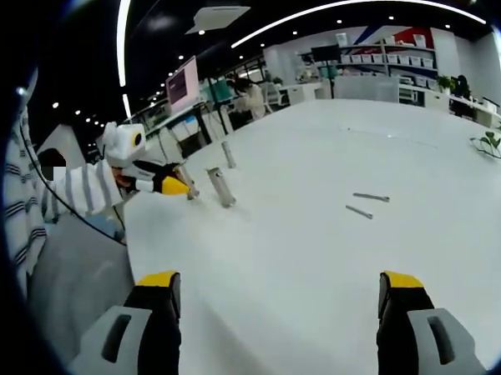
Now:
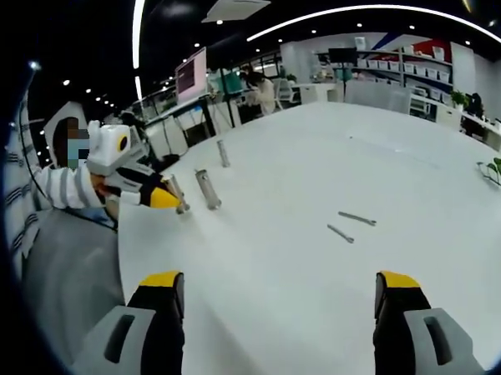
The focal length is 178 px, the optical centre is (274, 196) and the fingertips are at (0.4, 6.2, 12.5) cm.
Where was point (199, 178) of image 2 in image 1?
[212, 176]
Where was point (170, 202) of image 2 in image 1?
[180, 189]
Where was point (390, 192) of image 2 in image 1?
[395, 172]
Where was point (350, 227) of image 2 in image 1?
[367, 205]
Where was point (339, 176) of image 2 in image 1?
[345, 163]
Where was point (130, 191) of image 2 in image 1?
[144, 180]
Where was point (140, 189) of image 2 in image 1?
[153, 178]
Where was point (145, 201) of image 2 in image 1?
[158, 188]
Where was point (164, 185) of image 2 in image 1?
[175, 174]
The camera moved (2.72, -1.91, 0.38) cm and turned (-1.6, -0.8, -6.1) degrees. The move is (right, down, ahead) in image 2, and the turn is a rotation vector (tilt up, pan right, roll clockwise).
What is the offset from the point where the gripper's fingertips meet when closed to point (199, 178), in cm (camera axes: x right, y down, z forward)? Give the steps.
Same point in image 1: (212, 176)
Lens distortion: too large to triangulate
Depth by eye ~ 24.2 cm
Right of the camera ~ -10.9 cm
Down from the camera ~ -2.7 cm
Offset = (right, down, depth) - fingertips = (-10.9, -2.7, 24.2) - (0.4, 6.2, 12.5) = (-11.3, -8.9, 11.7) cm
Between the fingers? no
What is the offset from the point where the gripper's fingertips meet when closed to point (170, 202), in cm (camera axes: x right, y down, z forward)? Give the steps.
Same point in image 1: (180, 189)
Lens distortion: too large to triangulate
Depth by eye ~ 23.1 cm
Right of the camera ~ -15.3 cm
Down from the camera ~ 0.9 cm
Offset = (right, down, depth) - fingertips = (-15.3, 0.9, 23.1) - (0.4, 6.2, 12.5) = (-15.7, -5.3, 10.6) cm
Between the fingers? no
